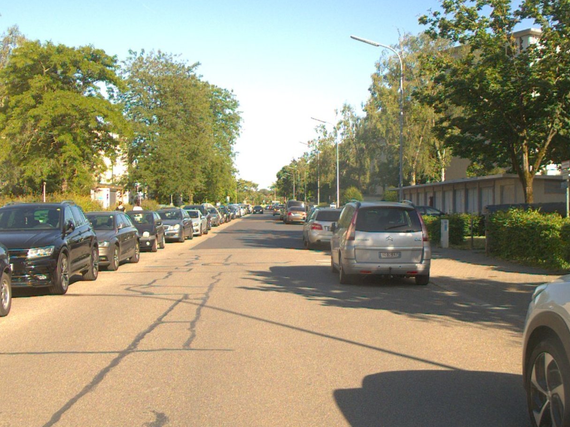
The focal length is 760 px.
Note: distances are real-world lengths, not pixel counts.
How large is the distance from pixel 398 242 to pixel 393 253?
0.23 m

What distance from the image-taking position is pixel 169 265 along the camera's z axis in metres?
19.9

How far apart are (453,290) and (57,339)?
8100 millimetres

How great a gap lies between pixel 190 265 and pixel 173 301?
7955 millimetres

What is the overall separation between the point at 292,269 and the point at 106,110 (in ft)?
86.1

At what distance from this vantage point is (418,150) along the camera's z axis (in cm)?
6922

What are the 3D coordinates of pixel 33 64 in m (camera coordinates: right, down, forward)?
(-13.42, -7.57, 39.79)

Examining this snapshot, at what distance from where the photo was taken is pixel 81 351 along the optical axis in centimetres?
785

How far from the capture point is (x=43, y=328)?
950cm

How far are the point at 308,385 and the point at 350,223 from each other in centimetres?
906

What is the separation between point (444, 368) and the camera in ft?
23.8

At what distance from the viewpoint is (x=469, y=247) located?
84.6ft

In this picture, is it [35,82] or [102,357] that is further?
[35,82]

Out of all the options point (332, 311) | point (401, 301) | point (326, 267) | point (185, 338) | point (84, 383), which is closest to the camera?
point (84, 383)

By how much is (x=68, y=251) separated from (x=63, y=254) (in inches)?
16.6

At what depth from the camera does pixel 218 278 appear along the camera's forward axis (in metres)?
16.0

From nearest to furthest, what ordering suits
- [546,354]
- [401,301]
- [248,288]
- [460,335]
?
[546,354]
[460,335]
[401,301]
[248,288]

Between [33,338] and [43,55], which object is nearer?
[33,338]

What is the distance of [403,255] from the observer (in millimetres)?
14815

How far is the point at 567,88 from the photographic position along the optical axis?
91.0 feet

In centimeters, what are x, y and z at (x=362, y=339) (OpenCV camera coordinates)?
(88, 138, 870)

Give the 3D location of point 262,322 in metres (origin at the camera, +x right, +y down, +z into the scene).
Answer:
(-0.30, 1.35, 9.88)

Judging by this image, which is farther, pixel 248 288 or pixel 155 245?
pixel 155 245
